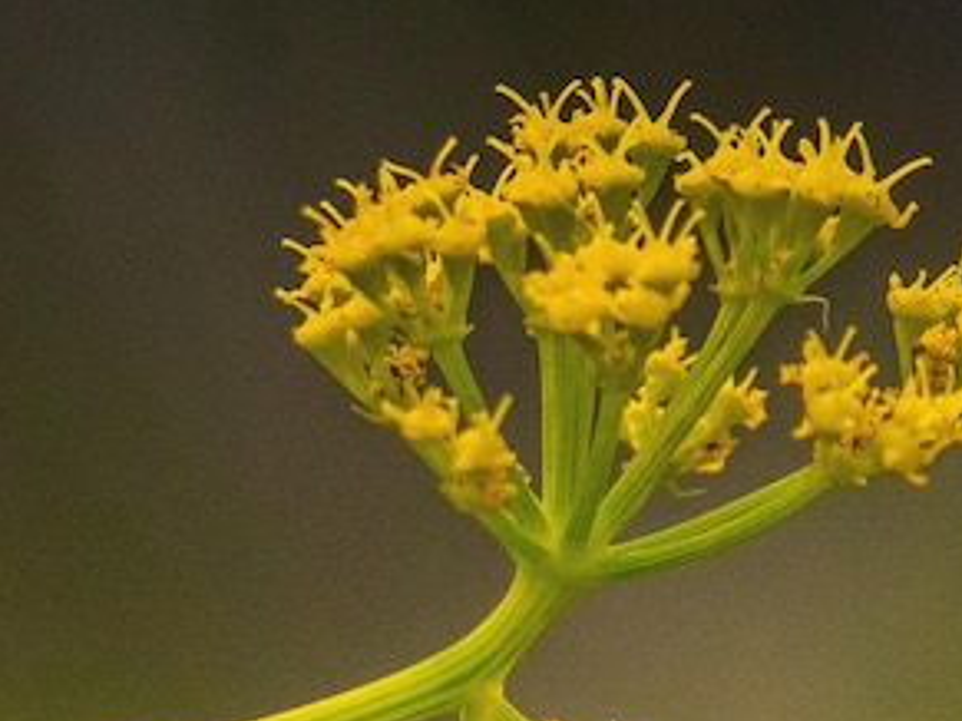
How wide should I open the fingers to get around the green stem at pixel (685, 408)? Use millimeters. About 1 mm.
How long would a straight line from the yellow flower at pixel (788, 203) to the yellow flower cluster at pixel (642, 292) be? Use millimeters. About 10 mm.
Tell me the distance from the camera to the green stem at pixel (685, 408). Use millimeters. About 110 mm.
